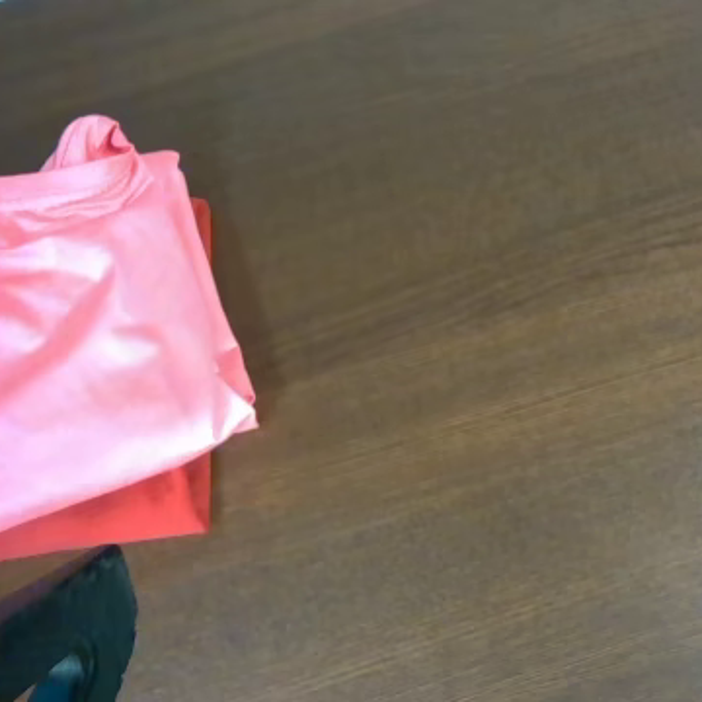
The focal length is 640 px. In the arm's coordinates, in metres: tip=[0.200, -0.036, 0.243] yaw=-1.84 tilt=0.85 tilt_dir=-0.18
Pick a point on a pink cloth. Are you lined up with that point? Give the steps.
Pink cloth: at (59, 383)
Going straight down, the gripper lands at: (489, 602)
Gap right in the image: about -0.212 m
Gap up in the image: about 0.098 m
Image right, in the arm's axes = (cos(yaw), sin(yaw)) = (cos(-1.84), sin(-1.84)) = (-0.266, -0.964)
Image up, in the arm's axes = (-sin(yaw), cos(yaw)) = (0.964, -0.266)
Move = gap right * image right + gap up * image up = -0.212 * (-0.266, -0.964) + 0.098 * (0.964, -0.266) = (0.151, 0.178) m
Target = tip + move = (0.200, -0.036) + (0.151, 0.178) = (0.351, 0.142) m
Length of the move = sqrt(0.151^2 + 0.178^2) = 0.233 m
Lined up (within 0.02 m)? 0.233 >= 0.02, so no
